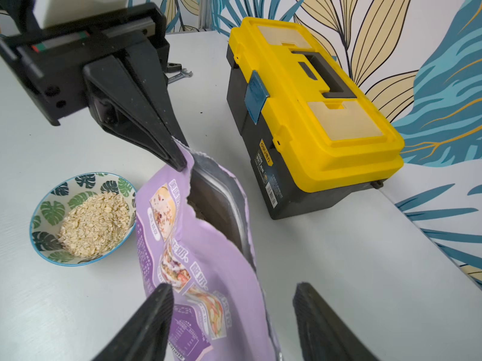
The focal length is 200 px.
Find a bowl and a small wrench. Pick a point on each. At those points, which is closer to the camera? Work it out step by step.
Bowl: pixel (74, 189), depth ≈ 29.1 cm
Small wrench: pixel (185, 74), depth ≈ 55.4 cm
Comparison: 29.1 < 55.4
Closer: bowl
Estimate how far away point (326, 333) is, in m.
0.067
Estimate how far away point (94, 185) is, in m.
0.304
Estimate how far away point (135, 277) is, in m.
0.286
